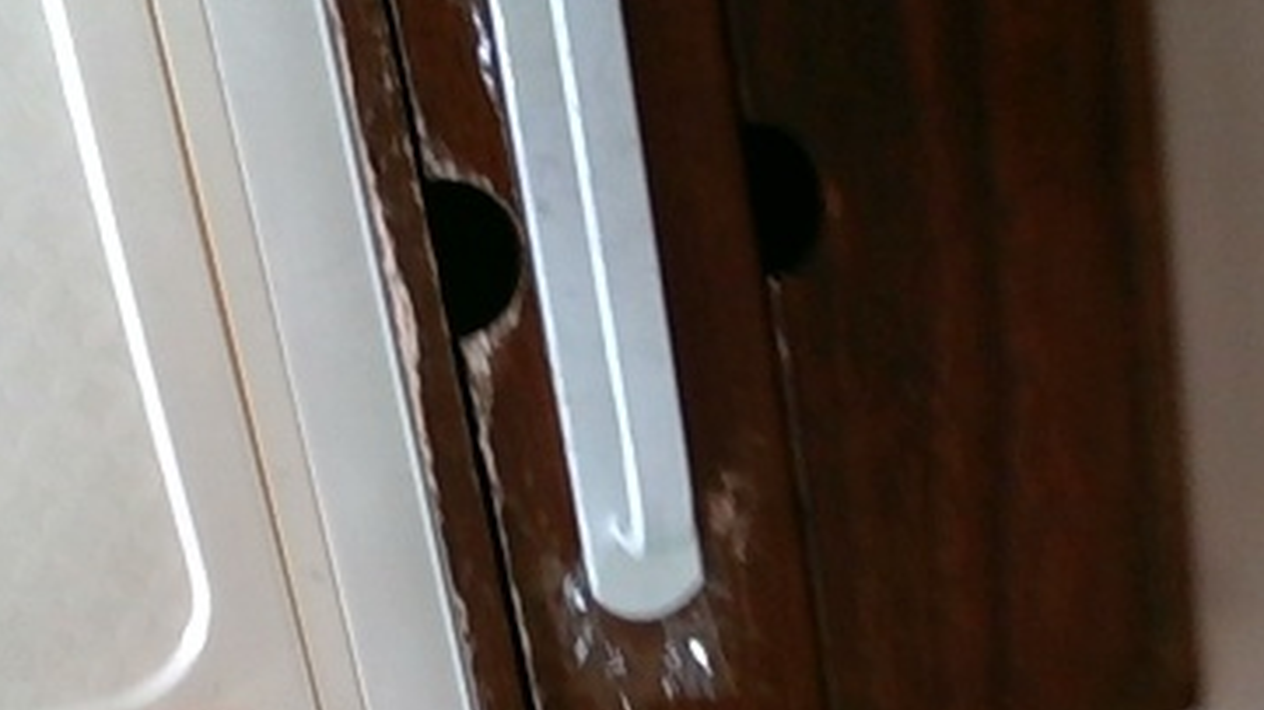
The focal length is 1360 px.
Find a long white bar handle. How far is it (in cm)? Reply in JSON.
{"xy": [579, 197], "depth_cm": 32.3}
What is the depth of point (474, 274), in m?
0.340
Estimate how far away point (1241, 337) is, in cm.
35.3
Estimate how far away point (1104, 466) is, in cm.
38.0
